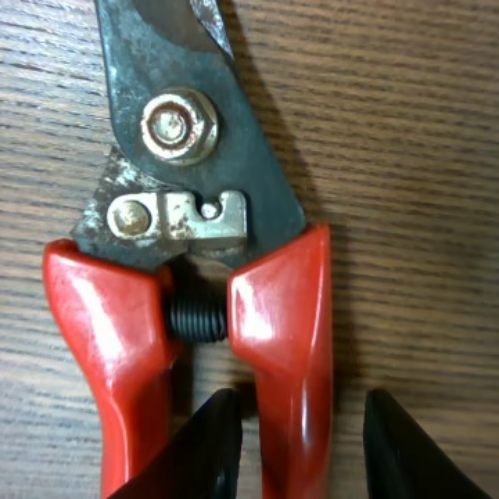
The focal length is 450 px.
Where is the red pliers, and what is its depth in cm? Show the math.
Position in the image: (193, 196)
Edges: (45, 249), (329, 249)
Size in pixels = 329 - 45 = 284 px
True size ~ 4.9 cm
Distance from the camera = focal length * true size / size in pixels = 450 * 4.9 / 284 = 7.8 cm
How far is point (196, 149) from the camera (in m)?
0.07
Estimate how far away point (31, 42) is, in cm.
7.8
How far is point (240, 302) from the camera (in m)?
0.08
